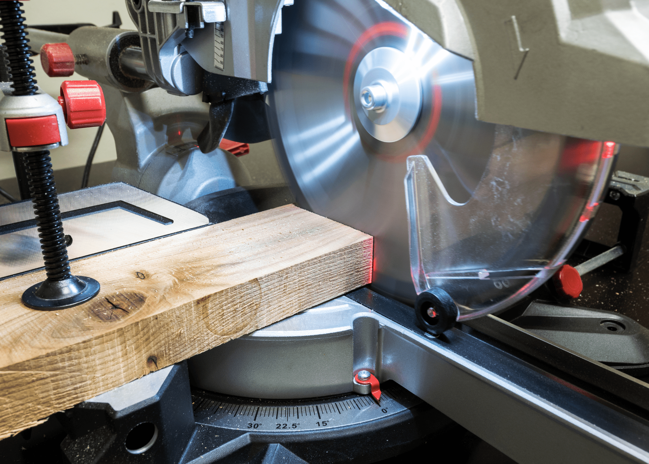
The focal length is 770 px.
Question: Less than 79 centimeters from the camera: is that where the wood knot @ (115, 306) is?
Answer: Yes

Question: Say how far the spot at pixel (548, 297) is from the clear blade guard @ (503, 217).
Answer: 24.3 centimeters

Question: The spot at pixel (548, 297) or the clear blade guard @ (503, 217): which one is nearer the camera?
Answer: The clear blade guard @ (503, 217)

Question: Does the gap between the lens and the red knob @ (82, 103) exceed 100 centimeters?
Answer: No

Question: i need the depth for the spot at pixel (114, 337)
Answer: 46.2 centimeters

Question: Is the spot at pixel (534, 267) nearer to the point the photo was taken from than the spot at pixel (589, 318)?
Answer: Yes

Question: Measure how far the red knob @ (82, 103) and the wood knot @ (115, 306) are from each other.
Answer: 12.9 centimeters

